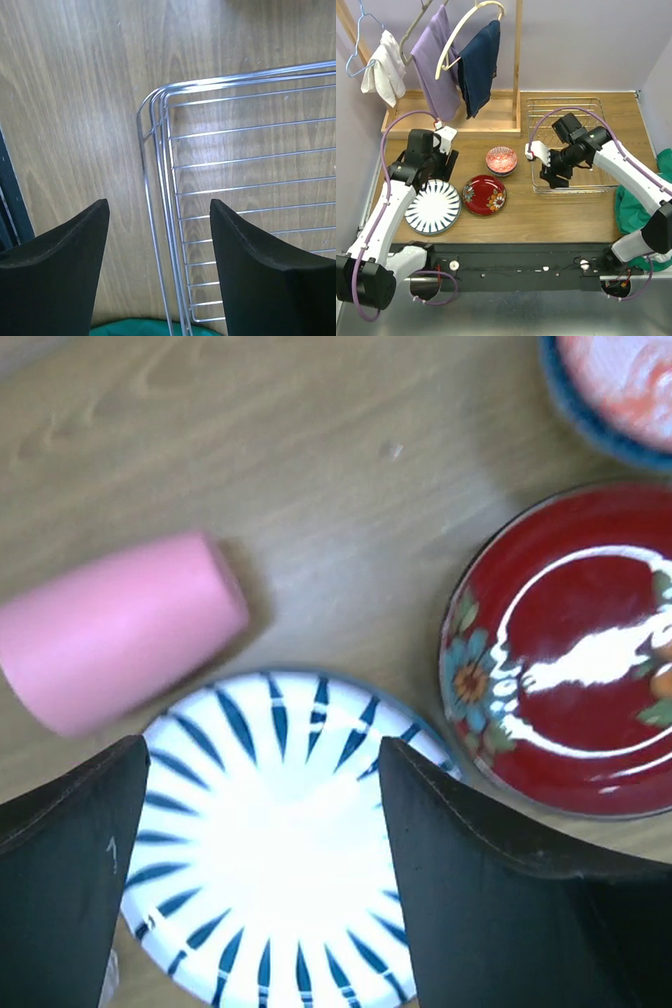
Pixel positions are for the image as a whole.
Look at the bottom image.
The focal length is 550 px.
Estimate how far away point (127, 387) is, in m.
0.299
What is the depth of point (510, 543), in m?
0.250
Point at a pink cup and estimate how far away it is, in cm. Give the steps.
Position in the image: (120, 633)
Edge pixels: (89, 564), (154, 695)
Apparent size = √((154 − 89)² + (695 − 564)²) = 146 px
True size ≈ 6.9 cm
Depth = focal length × true size ÷ apparent size = 550 × 6.9 ÷ 146 = 26.0 cm
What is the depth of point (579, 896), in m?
0.049
